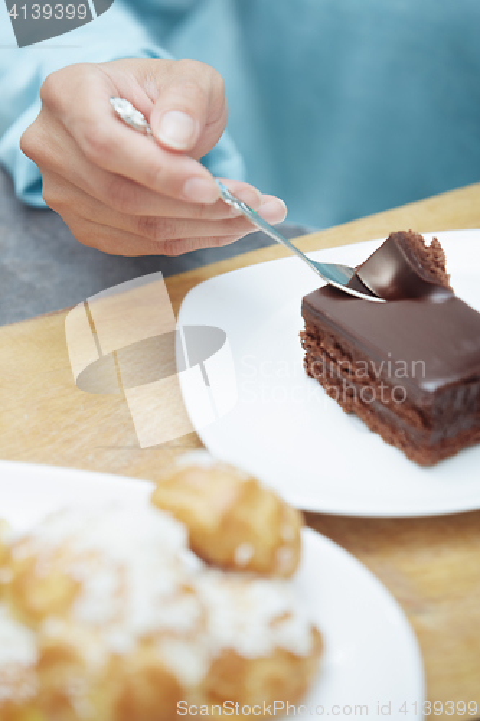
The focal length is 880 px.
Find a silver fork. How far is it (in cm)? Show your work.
Position in the image: (320, 268)
Edges: (110, 101), (384, 300)
Span in the image = sqrt((384 - 110)^2 + (300 - 101)^2) = 339 px
Physical span ≈ 14.4 cm
Distance from the camera = focal length * physical span / span in the image = 880 * 14.4 / 339 = 37.4 cm
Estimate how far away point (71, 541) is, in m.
0.234
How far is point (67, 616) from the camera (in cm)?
22.4
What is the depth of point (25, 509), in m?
0.288
